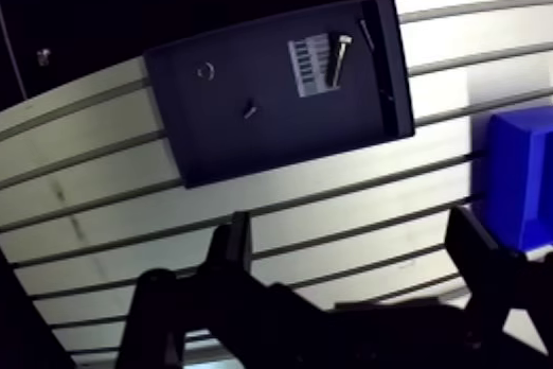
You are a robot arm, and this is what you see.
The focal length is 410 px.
Need to know how long the dark tray at (226, 71) is before moving on. Use mm. Digits only.

207

Please work out how wide the dark tray at (226, 71) is. Use mm. Digits only.

129

Tell me how far into the scene the dark tray at (226, 71) sits, measured from the camera. Use mm. Digits only.

340

